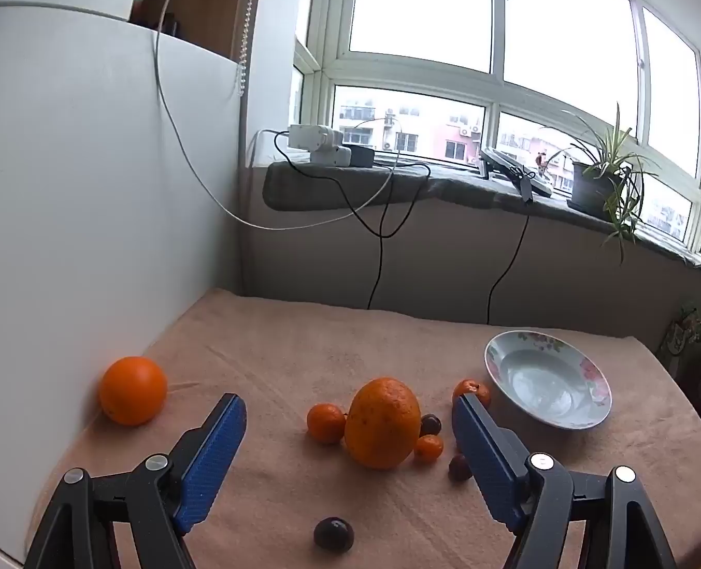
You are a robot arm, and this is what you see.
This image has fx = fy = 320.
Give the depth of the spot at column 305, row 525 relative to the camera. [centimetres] 18.0 cm
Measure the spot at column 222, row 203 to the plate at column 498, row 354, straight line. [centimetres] 48.7 cm
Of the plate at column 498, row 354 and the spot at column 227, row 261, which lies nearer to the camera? the plate at column 498, row 354
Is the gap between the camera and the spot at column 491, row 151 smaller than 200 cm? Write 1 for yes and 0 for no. 1
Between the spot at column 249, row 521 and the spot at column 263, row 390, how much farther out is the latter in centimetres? 13.2 cm
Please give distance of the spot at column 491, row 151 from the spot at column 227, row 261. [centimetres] 77.9 cm
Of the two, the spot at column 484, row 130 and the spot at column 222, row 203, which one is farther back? the spot at column 484, row 130
